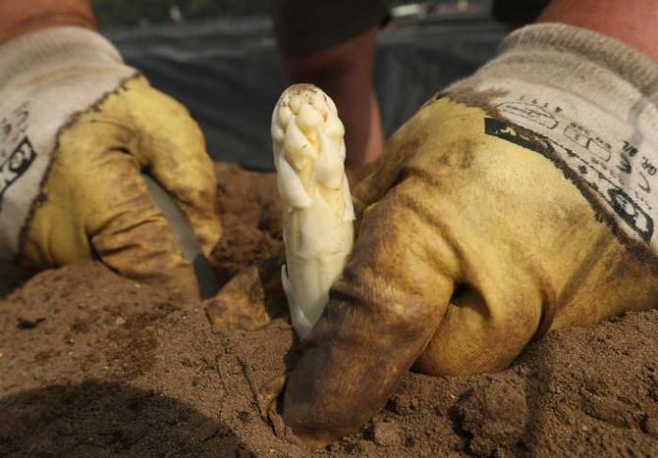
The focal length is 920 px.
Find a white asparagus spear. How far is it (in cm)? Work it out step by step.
Pixel: (311, 200)
Endpoints: (307, 84), (309, 331)
Span in pixels = sqrt((309 - 307)^2 + (331 - 84)^2) = 247 px
Physical span ≈ 9.0 cm
Depth = focal length * physical span / span in pixels = 920 * 9.0 / 247 = 33.5 cm
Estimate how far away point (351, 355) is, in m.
0.318
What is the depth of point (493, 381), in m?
0.325
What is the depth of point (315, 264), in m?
0.338
